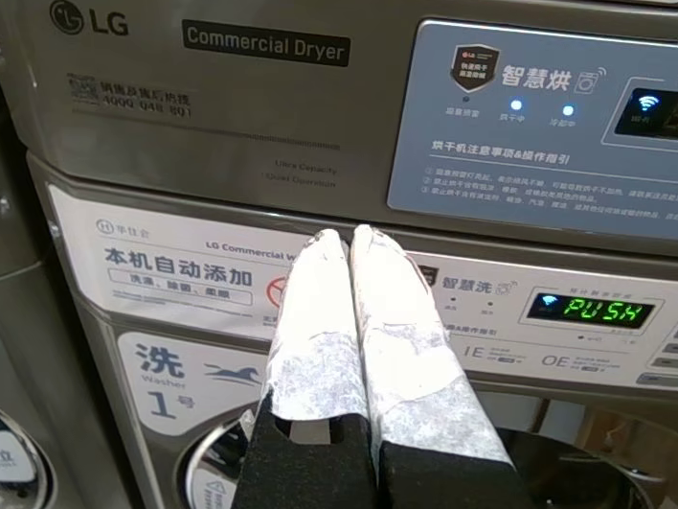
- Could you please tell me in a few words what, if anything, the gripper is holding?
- Nothing; its fingers are closed together.
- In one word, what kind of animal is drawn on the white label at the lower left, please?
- Horse
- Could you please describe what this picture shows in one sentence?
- A gripper with two pale, wrapped fingers is in front of a grey LG commercial dryer stacked above a washer, with Chinese labels and lit displays on their panels.
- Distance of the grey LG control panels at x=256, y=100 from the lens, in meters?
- 0.299 metres
